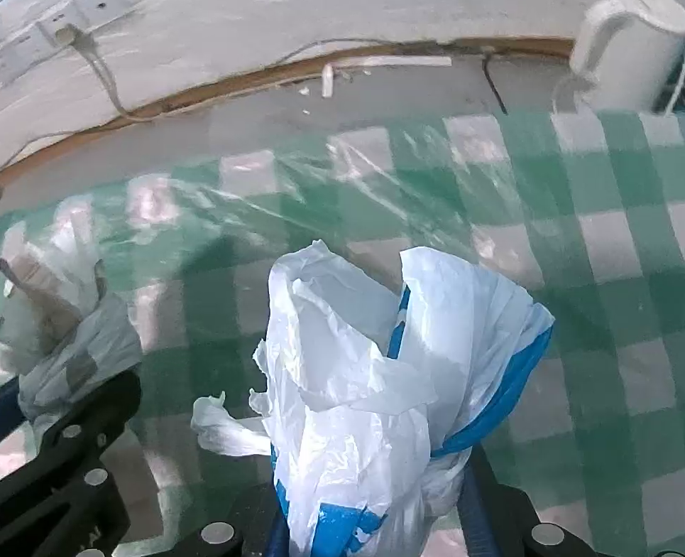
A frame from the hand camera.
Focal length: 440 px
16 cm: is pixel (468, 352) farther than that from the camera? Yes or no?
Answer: no
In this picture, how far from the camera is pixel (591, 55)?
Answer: Maybe 19.9 in.
